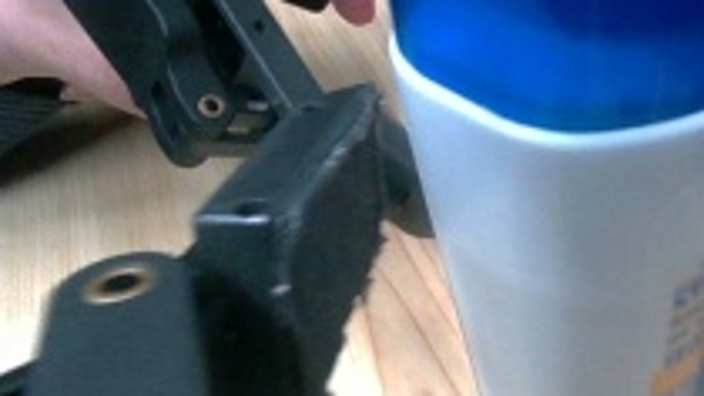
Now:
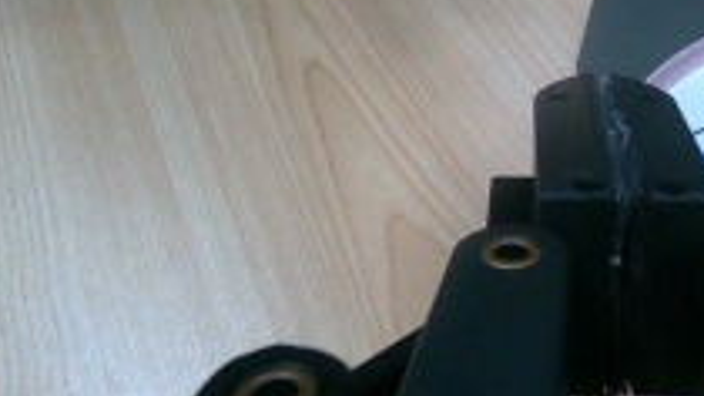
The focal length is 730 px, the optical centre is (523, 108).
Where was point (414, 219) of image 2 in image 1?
out of view
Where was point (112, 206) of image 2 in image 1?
out of view
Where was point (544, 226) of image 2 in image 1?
on the gripper
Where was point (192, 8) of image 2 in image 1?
hidden
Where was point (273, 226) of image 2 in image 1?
out of view
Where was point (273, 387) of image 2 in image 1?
on the gripper
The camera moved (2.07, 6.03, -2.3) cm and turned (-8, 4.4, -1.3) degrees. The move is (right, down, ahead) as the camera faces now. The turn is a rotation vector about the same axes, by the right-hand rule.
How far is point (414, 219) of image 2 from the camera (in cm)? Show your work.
Match in image 1: out of view, so can't triangulate
Estimated depth ≈ 18.8 cm
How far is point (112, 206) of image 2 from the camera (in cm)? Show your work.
Match in image 1: out of view, so can't triangulate
Estimated depth ≈ 18.9 cm
